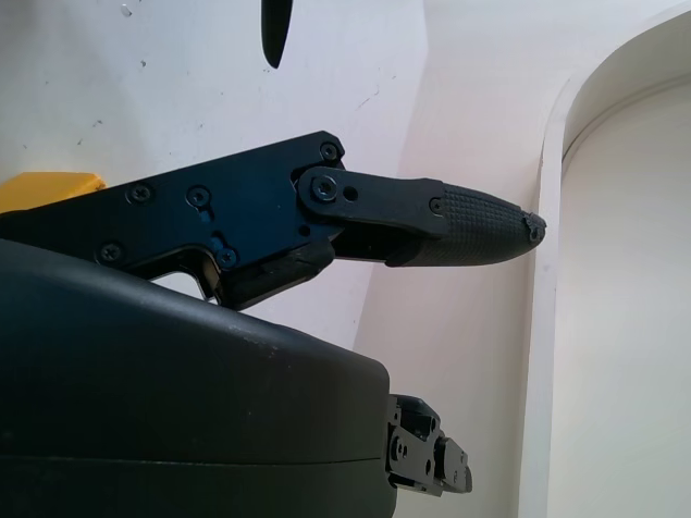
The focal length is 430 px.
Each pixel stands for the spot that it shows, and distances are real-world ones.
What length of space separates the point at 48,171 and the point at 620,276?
63.3cm

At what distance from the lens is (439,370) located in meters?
0.58

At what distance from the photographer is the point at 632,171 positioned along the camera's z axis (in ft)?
2.01

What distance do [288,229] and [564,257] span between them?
60.7 centimetres

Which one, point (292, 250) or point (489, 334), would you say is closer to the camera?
point (292, 250)

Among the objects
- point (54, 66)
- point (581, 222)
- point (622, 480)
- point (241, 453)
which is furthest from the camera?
point (581, 222)

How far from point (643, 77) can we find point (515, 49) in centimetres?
20.9

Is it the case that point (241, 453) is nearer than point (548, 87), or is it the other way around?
point (241, 453)

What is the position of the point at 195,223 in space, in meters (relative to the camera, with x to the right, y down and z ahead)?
(-0.028, -0.007, 0.081)

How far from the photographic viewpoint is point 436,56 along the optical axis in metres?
0.78

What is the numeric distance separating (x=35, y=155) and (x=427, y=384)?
50.7cm

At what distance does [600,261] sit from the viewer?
0.58 meters

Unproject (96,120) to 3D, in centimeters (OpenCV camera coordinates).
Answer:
(-12.1, -6.8, 20.9)

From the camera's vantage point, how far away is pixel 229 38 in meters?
0.29

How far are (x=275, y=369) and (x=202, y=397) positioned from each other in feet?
0.04

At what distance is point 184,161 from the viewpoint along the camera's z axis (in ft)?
0.87

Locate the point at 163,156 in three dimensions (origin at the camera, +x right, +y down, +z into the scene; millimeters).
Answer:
(-106, -60, 251)

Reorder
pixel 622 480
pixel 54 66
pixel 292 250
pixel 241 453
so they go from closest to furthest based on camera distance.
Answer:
pixel 241 453, pixel 292 250, pixel 54 66, pixel 622 480

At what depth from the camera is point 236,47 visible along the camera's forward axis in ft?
0.99

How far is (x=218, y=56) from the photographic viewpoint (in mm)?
285

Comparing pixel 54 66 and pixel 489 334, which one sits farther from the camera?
pixel 489 334

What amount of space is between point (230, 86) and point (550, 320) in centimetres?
37.2

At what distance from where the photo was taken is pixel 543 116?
67.1cm
